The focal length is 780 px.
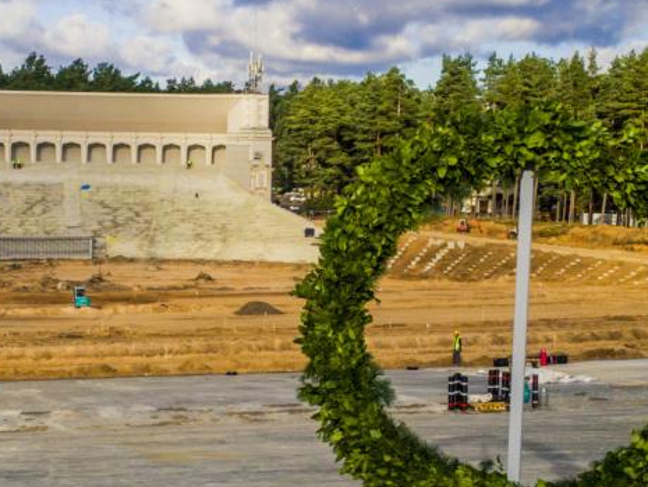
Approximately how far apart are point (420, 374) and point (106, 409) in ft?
45.5

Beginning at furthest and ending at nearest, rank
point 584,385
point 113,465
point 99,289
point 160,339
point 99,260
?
point 99,260 > point 99,289 > point 160,339 > point 584,385 > point 113,465

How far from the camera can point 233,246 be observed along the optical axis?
7452 centimetres

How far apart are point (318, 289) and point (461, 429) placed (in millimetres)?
16745

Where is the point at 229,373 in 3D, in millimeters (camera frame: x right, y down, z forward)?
(-4244, 5743, 34578)

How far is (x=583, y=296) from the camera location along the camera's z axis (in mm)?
53693

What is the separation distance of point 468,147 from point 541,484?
4841mm

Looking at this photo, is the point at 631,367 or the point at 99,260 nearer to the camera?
the point at 631,367

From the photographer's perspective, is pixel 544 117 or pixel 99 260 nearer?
pixel 544 117

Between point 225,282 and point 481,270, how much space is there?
2118 cm

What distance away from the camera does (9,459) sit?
72.1 ft

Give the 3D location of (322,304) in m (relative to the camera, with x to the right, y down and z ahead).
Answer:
(-0.04, 0.87, 11.21)

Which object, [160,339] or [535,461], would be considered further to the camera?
[160,339]

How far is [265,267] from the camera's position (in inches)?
2716

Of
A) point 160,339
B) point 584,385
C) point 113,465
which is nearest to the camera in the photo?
point 113,465

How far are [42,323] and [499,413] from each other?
88.7ft

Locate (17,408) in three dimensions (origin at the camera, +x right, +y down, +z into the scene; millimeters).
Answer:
(-11271, 6070, 27875)

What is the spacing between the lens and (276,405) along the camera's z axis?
29.0 m

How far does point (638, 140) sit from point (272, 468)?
14.2 m

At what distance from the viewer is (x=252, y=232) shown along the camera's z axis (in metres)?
76.9

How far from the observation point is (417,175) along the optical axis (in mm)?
11203

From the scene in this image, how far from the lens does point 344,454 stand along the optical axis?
1142cm

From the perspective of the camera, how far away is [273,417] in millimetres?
27407
